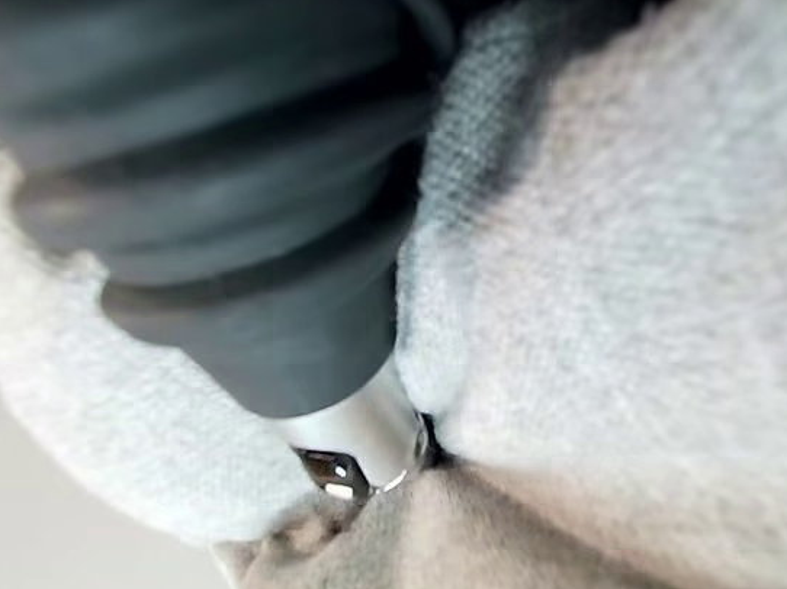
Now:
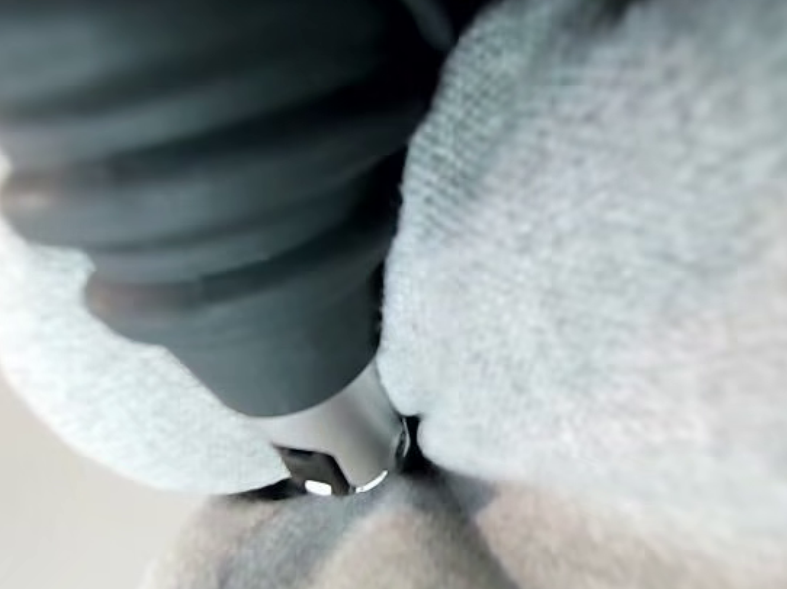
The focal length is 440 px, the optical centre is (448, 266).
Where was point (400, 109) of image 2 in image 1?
on the gripper
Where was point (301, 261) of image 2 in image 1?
on the gripper
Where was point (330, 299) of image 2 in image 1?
on the gripper
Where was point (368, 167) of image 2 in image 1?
on the gripper
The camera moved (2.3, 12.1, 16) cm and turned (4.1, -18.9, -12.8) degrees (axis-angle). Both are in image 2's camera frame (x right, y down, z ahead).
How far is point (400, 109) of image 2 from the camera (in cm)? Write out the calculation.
In image 1: it moves with the camera, so can't triangulate
Depth ≈ 6.0 cm
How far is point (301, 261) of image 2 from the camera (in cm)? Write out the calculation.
In image 1: it moves with the camera, so can't triangulate
Depth ≈ 6.5 cm
